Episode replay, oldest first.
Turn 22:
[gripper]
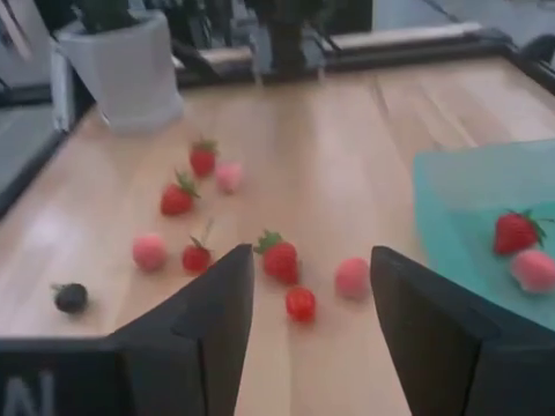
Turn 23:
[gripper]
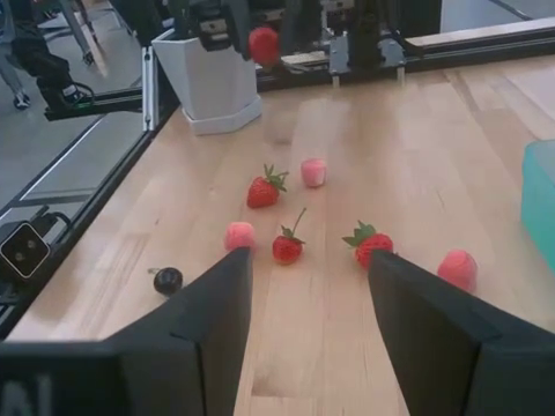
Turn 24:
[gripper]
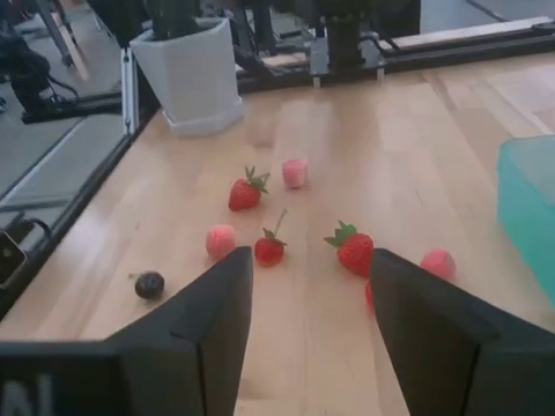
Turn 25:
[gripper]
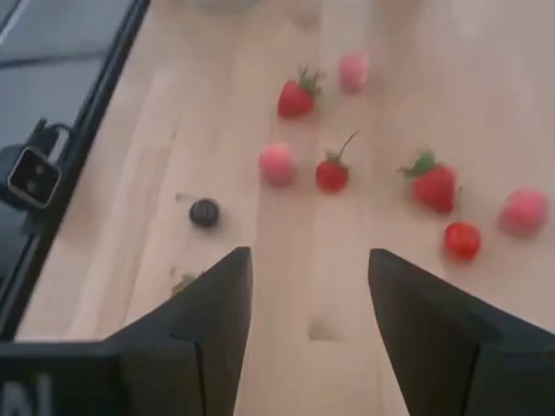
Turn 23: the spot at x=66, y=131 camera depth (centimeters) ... 329.2
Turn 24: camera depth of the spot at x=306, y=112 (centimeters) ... 58.3
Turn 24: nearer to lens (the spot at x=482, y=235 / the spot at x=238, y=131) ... spot at x=482, y=235
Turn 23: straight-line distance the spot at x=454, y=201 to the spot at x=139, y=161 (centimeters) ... 43.5
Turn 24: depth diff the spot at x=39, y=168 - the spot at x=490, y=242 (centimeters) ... 238.0
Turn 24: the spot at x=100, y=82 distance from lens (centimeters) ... 352.2
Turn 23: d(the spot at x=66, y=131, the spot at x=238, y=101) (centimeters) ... 330.8
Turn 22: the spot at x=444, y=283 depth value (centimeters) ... 7.9
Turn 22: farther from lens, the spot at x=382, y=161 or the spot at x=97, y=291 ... spot at x=382, y=161
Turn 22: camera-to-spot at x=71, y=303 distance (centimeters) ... 31.3
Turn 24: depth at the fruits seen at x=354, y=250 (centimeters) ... 30.5
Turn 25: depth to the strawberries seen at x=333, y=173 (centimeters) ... 30.2
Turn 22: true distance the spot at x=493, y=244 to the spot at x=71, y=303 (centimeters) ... 36.8
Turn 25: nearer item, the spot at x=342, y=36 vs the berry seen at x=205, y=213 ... berry seen at x=205, y=213
